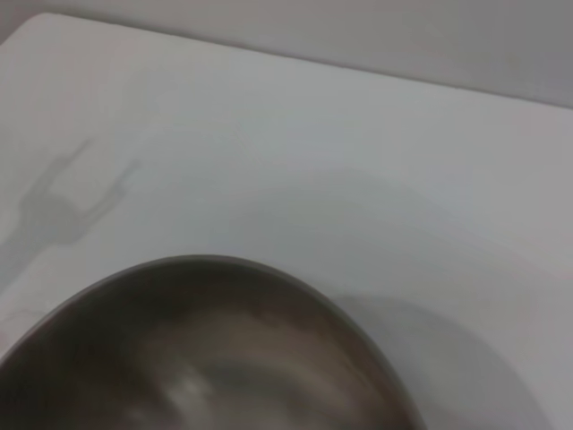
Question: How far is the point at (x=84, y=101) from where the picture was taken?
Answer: 505 mm

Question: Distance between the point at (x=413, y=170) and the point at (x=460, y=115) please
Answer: 56 mm

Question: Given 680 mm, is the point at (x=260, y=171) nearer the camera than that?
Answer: Yes

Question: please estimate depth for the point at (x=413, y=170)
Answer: 369 mm

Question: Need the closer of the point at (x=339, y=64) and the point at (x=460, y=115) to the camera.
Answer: The point at (x=460, y=115)

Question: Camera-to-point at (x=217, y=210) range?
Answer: 394 mm

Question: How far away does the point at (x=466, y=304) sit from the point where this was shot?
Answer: 311 mm

